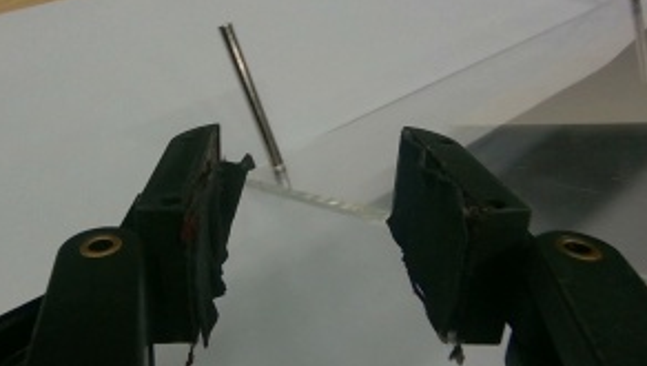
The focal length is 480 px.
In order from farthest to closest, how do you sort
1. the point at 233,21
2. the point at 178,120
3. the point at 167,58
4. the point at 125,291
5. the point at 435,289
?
the point at 233,21, the point at 167,58, the point at 178,120, the point at 435,289, the point at 125,291

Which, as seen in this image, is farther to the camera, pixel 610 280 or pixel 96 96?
pixel 96 96

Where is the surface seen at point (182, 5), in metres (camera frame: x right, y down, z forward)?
(-0.095, -0.120, 0.310)

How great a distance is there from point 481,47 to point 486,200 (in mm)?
263

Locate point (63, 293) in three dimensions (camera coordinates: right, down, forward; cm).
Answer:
(-3.3, 1.4, 5.8)

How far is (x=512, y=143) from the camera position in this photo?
0.256m

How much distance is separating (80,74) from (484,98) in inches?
8.95

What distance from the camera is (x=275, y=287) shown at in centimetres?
18.8

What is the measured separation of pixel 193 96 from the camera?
25.3 cm

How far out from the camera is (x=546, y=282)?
0.231 ft

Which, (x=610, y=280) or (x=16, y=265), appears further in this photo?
(x=16, y=265)

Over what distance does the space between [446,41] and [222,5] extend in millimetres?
150

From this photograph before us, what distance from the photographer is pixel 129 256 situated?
0.065 metres

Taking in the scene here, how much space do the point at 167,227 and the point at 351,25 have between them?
0.271 metres

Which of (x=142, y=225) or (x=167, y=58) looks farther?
(x=167, y=58)

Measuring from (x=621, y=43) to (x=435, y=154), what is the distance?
312 millimetres

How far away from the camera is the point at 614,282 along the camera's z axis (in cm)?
6.9

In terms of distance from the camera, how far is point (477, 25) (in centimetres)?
33.1

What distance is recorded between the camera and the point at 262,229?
0.667ft

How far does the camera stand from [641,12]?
367 mm

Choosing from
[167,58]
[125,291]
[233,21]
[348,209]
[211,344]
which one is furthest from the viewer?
[233,21]

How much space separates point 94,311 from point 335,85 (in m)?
0.231

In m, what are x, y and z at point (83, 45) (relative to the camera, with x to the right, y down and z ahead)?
(-0.145, -0.083, 0.270)
